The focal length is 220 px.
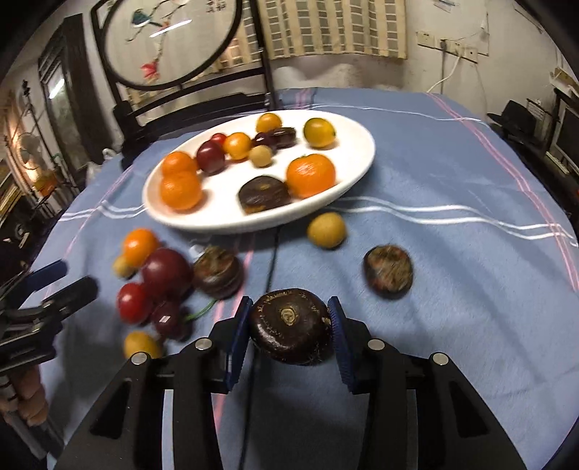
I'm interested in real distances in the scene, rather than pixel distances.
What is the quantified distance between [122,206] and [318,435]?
35.0 centimetres

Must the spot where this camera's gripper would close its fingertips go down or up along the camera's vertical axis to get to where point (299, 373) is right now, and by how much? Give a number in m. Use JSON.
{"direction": "down", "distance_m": 0.033}

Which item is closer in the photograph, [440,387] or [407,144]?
[440,387]

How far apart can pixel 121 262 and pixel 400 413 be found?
0.223 metres

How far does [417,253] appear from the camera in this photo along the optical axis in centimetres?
14.4

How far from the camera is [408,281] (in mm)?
118

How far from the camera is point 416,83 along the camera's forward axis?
0.696 m

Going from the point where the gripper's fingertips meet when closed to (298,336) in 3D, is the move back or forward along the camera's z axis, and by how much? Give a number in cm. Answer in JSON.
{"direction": "back", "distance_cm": 3.2}

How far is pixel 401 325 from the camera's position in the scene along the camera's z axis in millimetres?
115

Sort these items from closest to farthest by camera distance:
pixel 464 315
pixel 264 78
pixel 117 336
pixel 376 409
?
pixel 376 409 → pixel 464 315 → pixel 117 336 → pixel 264 78

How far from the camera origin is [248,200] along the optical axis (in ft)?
0.531

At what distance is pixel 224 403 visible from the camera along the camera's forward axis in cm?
10.1

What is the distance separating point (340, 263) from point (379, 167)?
5.14 inches

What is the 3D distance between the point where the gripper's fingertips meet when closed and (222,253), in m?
0.059

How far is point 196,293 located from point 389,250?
0.138 m

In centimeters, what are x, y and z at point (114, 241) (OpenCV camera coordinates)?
(-21.5, -0.6, 20.9)

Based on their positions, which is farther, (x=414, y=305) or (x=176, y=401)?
(x=414, y=305)

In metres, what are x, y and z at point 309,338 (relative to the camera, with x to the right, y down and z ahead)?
(0.009, 0.043, 0.097)

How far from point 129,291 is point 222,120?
0.422m

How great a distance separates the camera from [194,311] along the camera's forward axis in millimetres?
142

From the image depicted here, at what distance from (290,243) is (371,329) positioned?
8.6 centimetres

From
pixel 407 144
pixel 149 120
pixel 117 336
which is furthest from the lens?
pixel 149 120

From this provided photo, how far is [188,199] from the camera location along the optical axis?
185mm

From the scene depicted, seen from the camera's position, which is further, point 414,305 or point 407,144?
point 407,144

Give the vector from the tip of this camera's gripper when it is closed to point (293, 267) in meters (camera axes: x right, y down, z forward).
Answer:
(0.001, -0.021, 0.026)

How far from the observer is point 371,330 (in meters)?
0.118

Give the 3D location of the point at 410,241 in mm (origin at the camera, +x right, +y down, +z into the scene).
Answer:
(91, -3, 152)
